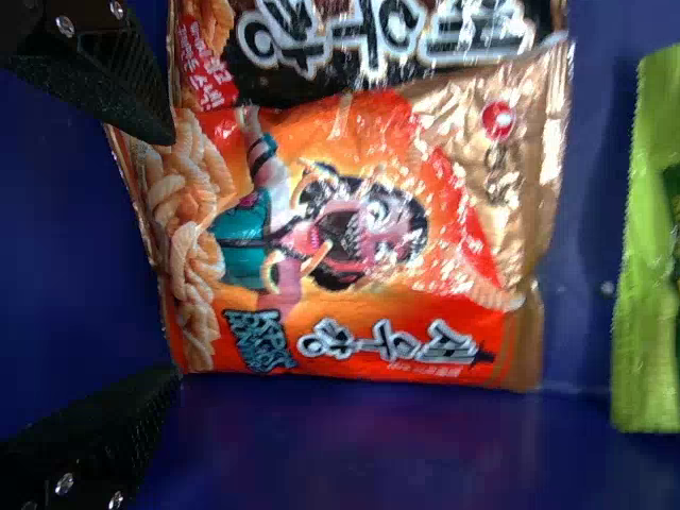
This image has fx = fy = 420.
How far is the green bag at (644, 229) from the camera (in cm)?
18.5
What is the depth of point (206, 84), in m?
0.218
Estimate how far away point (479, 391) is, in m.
0.234
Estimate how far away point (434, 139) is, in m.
0.178
